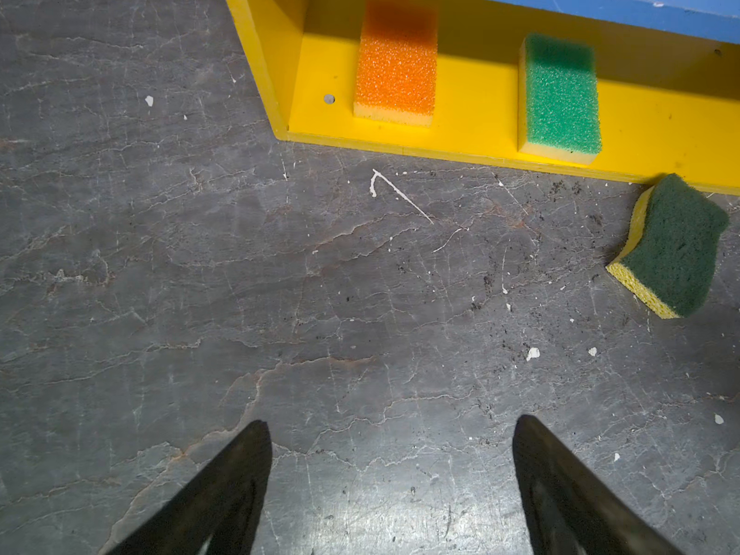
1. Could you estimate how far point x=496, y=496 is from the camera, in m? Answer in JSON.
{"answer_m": 0.218}
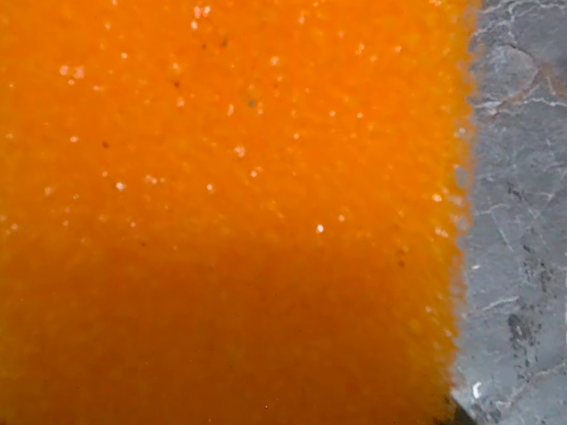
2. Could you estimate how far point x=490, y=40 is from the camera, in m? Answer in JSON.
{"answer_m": 0.156}
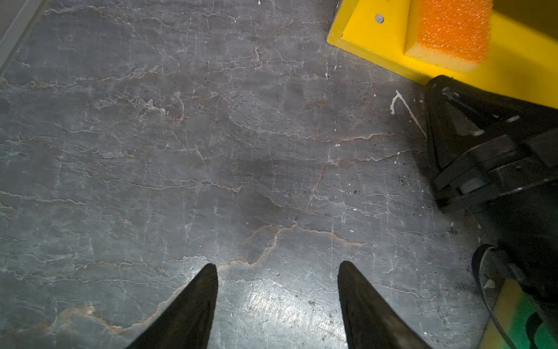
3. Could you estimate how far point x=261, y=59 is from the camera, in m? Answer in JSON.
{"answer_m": 0.196}
